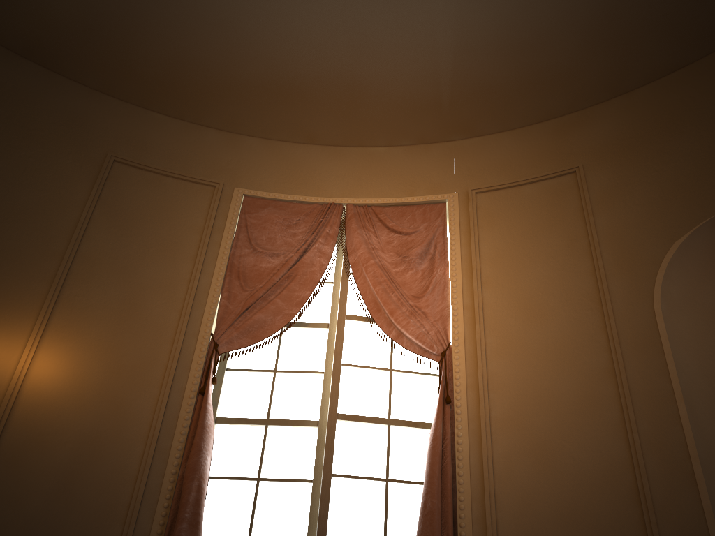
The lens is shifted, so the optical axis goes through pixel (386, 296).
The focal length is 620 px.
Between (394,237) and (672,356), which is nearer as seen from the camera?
(672,356)

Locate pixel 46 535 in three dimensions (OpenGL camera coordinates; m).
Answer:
(-1.44, -1.02, -2.63)

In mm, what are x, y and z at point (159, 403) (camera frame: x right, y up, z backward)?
(-1120, -527, -3062)

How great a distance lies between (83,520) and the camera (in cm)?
271

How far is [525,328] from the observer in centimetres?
325

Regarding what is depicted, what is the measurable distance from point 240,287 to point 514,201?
1714mm

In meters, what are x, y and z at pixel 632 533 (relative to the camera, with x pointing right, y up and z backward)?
(1.01, -0.97, -2.54)

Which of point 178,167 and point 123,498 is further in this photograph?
point 178,167

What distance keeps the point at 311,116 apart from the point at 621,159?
1.96m

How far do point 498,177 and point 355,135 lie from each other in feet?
3.36

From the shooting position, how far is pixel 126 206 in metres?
3.64

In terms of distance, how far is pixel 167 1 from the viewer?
3466mm

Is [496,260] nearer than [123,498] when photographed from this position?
No

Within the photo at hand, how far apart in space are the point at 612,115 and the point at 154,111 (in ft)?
9.66

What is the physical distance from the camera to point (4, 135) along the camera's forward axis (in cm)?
349

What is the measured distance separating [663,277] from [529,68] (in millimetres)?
1527

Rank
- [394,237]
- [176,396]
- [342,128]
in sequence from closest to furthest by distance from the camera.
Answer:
[176,396] → [394,237] → [342,128]

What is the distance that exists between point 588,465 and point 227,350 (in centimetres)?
190

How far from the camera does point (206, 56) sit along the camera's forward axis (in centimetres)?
375

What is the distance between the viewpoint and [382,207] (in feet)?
13.1

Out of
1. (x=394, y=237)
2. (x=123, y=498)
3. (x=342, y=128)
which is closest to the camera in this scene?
(x=123, y=498)

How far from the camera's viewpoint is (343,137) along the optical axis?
423cm

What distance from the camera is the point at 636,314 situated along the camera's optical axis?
305cm
